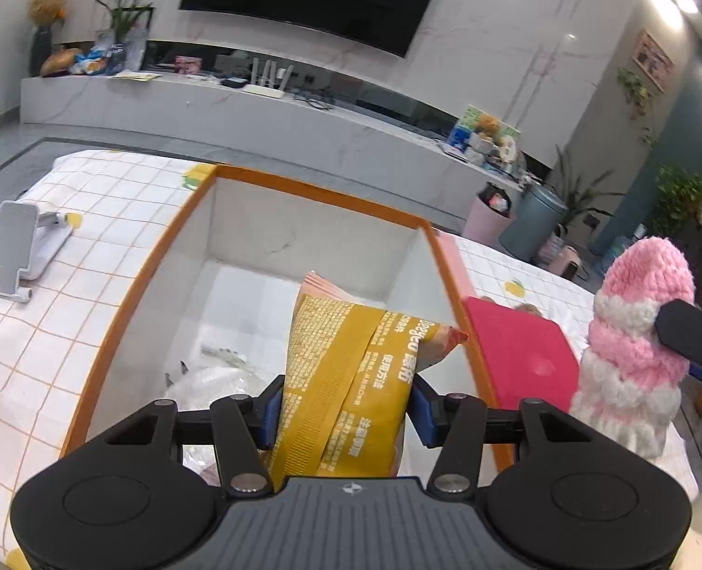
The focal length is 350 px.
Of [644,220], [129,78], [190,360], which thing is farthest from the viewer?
[644,220]

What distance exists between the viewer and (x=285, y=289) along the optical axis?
364 mm

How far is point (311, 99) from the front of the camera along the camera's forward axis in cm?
158.9

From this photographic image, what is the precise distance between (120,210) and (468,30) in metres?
1.866

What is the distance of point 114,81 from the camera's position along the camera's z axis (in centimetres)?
124.1

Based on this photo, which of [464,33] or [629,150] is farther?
[629,150]

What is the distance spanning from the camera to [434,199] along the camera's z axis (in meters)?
1.784

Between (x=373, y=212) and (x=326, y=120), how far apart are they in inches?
54.57

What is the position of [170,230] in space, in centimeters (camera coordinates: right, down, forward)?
(-12.3, -3.8, 21.2)

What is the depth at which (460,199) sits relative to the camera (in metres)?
1.782

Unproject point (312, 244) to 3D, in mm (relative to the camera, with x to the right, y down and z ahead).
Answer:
(-38, -41, 347)

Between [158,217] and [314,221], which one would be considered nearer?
[314,221]

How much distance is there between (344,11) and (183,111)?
3.009ft

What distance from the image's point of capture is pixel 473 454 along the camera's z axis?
0.219 feet

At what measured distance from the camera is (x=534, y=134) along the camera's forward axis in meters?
1.775

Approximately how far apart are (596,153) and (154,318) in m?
2.595

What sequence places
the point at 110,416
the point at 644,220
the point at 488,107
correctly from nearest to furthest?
the point at 110,416 → the point at 488,107 → the point at 644,220

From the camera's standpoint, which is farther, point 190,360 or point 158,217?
point 158,217

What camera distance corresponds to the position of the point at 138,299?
6.85 inches

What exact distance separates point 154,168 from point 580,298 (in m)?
0.874

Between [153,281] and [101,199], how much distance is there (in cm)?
29.7

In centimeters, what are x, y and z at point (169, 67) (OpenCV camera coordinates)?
(-100.8, -123.1, 145.9)

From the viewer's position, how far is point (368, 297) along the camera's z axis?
0.394 m
